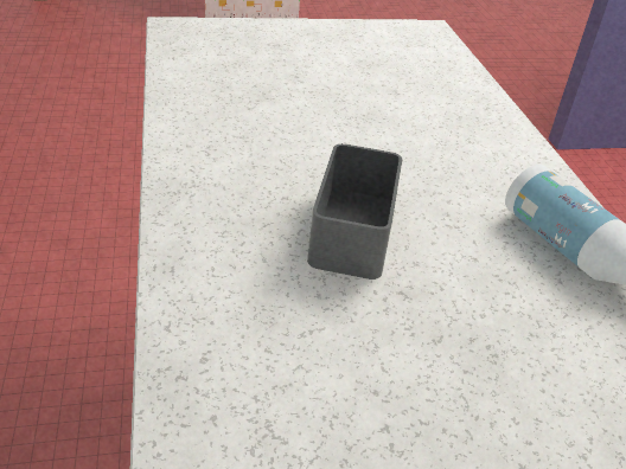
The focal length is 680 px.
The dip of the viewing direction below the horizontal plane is 40 deg.
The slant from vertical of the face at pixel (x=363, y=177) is 0 deg.
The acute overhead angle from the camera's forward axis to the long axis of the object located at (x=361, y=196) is 7 deg.
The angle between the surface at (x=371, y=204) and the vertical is 90 deg.
